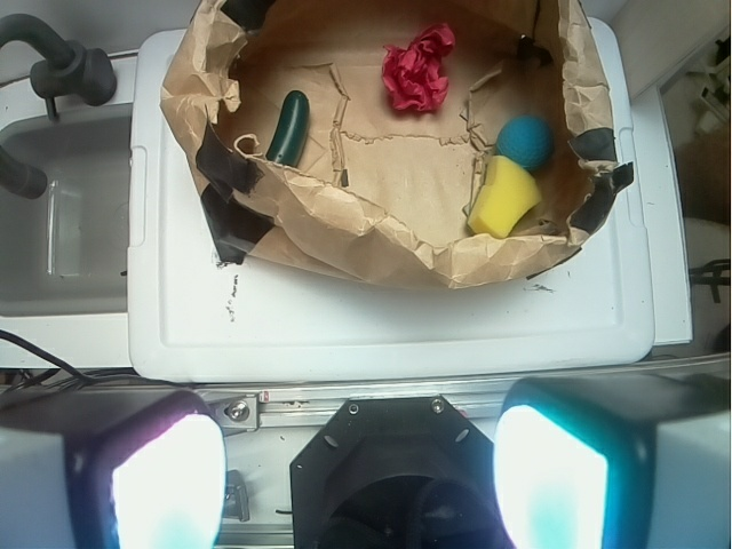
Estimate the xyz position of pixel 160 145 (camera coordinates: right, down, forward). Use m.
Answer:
(-0.156, -0.112, 0.306)

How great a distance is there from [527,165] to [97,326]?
1.203 feet

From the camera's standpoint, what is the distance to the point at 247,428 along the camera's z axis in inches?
11.26

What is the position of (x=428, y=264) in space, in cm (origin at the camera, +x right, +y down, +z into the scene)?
(3.9, -0.7, 18.1)

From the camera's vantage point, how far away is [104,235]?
325mm

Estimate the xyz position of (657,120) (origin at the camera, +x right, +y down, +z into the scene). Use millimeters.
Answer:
(263, -135, 294)

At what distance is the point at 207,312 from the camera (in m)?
0.292

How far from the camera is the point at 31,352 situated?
12.15 inches

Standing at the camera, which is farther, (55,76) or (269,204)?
(55,76)

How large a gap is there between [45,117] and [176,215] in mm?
187

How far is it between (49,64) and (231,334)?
27.3cm

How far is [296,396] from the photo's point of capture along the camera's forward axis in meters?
0.286

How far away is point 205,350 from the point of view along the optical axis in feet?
0.949

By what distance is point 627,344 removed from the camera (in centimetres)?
28.1

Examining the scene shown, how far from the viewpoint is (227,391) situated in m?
0.288

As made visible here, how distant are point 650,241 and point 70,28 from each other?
1.698 feet

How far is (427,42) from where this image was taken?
10.26 inches

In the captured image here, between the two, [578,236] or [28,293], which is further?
[28,293]

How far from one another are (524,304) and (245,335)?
0.214m

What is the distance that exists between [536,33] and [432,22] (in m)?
0.081

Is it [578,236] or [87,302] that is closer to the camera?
[578,236]
